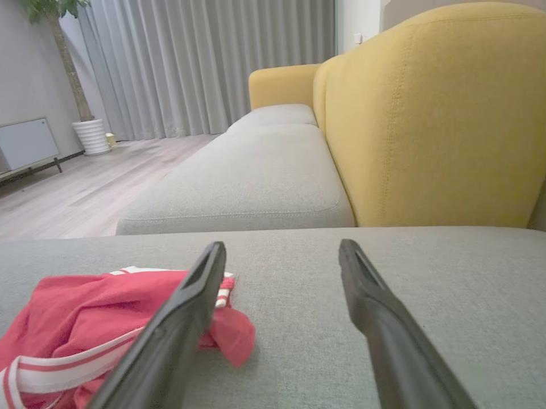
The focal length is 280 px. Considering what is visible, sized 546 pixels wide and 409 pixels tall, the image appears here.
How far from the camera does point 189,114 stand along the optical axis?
12.557ft

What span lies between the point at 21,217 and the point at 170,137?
244.1 centimetres

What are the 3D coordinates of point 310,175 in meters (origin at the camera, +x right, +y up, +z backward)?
(0.097, 0.074, -0.734)

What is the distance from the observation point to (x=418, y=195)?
50.2 centimetres

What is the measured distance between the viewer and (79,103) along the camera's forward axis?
3.155 m

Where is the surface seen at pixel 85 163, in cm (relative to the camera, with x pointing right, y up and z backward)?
(-192.1, 41.4, -289.8)

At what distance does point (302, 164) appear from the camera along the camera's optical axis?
81.8 cm

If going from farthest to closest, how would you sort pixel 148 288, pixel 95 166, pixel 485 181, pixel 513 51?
1. pixel 95 166
2. pixel 485 181
3. pixel 513 51
4. pixel 148 288

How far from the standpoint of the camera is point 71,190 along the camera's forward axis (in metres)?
2.096

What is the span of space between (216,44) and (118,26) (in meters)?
1.198

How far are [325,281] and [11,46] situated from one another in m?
3.650

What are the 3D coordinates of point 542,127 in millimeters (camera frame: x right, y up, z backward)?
(434, 125, -436)

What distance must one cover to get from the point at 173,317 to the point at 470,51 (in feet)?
1.745

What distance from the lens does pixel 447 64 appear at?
423 mm

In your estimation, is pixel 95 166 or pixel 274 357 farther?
pixel 95 166

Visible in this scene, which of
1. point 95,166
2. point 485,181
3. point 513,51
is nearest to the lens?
point 513,51

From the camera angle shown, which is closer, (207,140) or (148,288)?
(148,288)

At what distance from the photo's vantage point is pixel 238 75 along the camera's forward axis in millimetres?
3610

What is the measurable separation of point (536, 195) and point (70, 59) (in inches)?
156.53

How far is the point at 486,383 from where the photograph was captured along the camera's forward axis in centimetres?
18.6

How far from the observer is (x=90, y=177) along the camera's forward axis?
236.2 cm

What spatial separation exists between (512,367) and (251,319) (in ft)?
0.707

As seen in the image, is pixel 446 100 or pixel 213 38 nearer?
pixel 446 100
